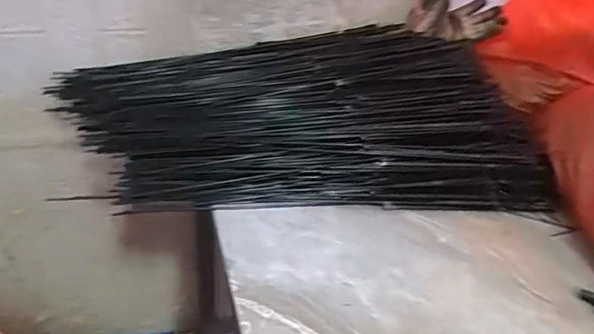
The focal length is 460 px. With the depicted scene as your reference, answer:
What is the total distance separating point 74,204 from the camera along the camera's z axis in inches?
33.25

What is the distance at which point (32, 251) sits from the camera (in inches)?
34.92

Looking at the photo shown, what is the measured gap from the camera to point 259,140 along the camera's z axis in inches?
23.36

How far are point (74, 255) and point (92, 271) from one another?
0.057 metres

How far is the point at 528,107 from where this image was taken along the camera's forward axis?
2.299ft

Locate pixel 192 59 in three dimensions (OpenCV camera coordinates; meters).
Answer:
(-0.162, -0.166, 0.700)

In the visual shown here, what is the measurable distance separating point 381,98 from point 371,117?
1.65 inches

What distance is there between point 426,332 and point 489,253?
0.452 ft

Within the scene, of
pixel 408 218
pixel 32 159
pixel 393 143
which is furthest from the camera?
pixel 32 159

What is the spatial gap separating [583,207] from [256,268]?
0.356m

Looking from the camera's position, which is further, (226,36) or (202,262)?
(202,262)

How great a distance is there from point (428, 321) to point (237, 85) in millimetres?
393

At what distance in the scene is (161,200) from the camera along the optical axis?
0.529 m

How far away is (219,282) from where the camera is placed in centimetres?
104.3

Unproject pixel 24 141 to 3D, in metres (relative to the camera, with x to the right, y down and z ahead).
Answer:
(-0.456, -0.043, 0.758)

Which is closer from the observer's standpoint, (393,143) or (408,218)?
(408,218)

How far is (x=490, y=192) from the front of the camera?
58.1 cm

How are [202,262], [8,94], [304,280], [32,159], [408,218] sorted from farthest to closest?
[202,262] > [32,159] > [8,94] > [408,218] > [304,280]

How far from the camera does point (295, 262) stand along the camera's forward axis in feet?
1.568

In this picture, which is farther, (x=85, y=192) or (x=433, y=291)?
(x=85, y=192)

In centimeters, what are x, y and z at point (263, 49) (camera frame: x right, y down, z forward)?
(-5.5, -19.1, 73.5)

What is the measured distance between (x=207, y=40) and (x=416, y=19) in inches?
14.12

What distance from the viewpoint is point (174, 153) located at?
57.1 centimetres
